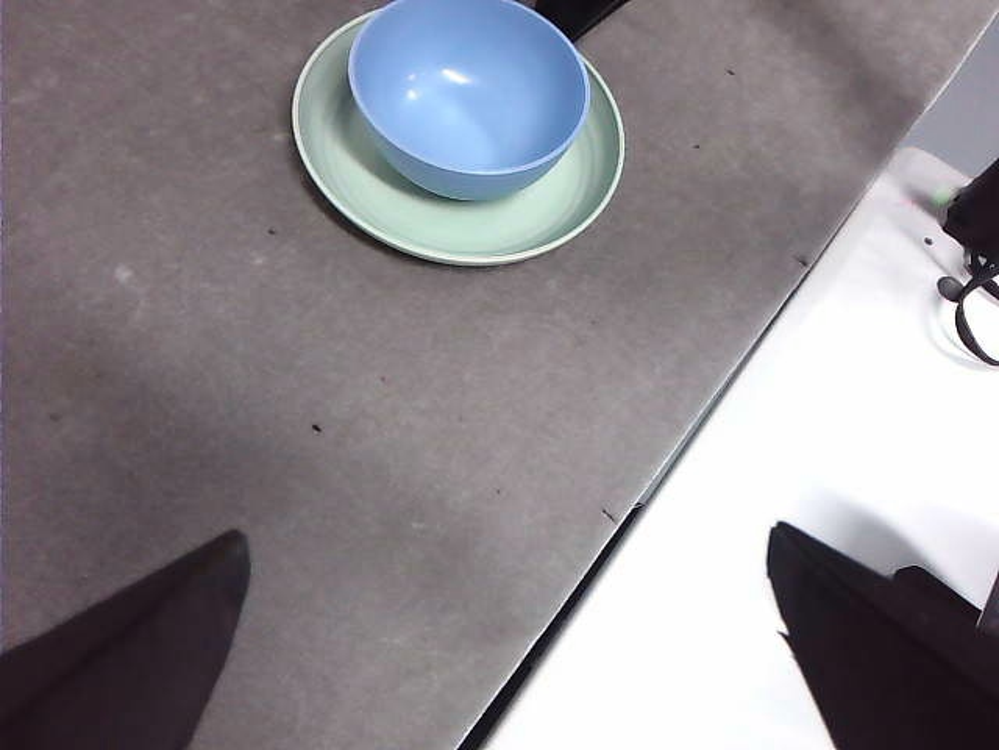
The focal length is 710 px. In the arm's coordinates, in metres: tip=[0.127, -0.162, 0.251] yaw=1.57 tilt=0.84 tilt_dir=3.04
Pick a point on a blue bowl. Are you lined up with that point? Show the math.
Blue bowl: at (470, 89)
Going straight down, the gripper lands at: (456, 669)
Error right in the picture ≈ -0.004 m
Error up in the picture ≈ 0.346 m
Picture right, in the arm's axes = (cos(yaw), sin(yaw)) = (cos(1.57), sin(1.57)) = (0.001, 1.000)
Picture up, in the arm's axes = (-sin(yaw), cos(yaw)) = (-1.000, 0.001)
Move = error right * picture right + error up * picture up = -0.004 * (0.001, 1.000) + 0.346 * (-1.000, 0.001) = (-0.346, -0.004) m
New position = tip + move = (0.127, -0.162) + (-0.346, -0.004) = (-0.219, -0.166) m
Length of the move = sqrt((-0.346)^2 + (-0.004)^2) = 0.346 m
Lined up (within 0.02 m)? 0.346 >= 0.02, so no
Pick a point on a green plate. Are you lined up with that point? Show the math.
Green plate: at (490, 233)
Going straight down, the gripper lands at: (456, 669)
Error right in the picture ≈ 0.012 m
Error up in the picture ≈ 0.242 m
Picture right, in the arm's axes = (cos(yaw), sin(yaw)) = (cos(1.57), sin(1.57)) = (0.001, 1.000)
Picture up, in the arm's axes = (-sin(yaw), cos(yaw)) = (-1.000, 0.001)
Move = error right * picture right + error up * picture up = 0.012 * (0.001, 1.000) + 0.242 * (-1.000, 0.001) = (-0.242, 0.012) m
New position = tip + move = (0.127, -0.162) + (-0.242, 0.012) = (-0.115, -0.150) m
Length of the move = sqrt((-0.242)^2 + 0.012^2) = 0.242 m
Lined up (within 0.02 m)? 0.242 >= 0.02, so no
